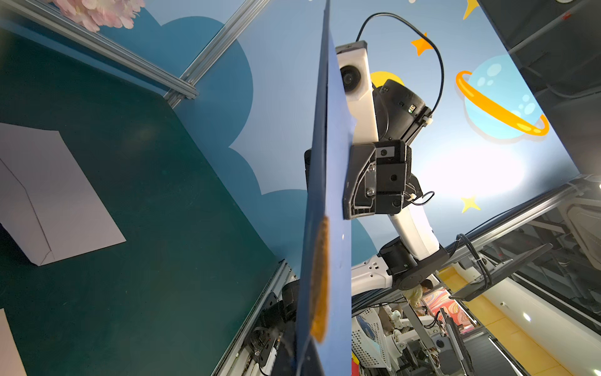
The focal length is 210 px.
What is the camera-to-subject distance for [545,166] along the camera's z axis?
2.045ft

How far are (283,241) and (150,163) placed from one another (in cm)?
48.9

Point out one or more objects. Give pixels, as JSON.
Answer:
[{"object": "orange round seal", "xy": [321, 276]}, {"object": "envelope", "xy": [335, 156]}]

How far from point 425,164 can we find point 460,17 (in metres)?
0.378

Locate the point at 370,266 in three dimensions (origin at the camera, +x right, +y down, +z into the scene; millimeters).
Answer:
(174, 136, 496)

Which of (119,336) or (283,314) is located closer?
(119,336)

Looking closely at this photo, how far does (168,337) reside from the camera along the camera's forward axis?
0.337 metres

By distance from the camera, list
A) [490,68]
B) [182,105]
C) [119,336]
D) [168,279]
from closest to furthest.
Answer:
[119,336] < [168,279] < [490,68] < [182,105]

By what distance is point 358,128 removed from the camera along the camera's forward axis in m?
0.199

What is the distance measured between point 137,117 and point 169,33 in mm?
234

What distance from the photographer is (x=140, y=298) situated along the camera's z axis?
0.333 metres

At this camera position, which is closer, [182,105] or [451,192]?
[451,192]

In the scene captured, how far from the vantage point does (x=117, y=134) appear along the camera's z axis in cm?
46.5

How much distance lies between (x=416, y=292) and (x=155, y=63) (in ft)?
2.992

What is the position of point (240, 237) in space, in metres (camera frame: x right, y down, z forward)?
(-0.176, 0.095, 0.658)

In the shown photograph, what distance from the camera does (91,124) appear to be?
42.3 centimetres

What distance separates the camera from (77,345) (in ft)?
0.817

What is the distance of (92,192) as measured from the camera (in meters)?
0.355
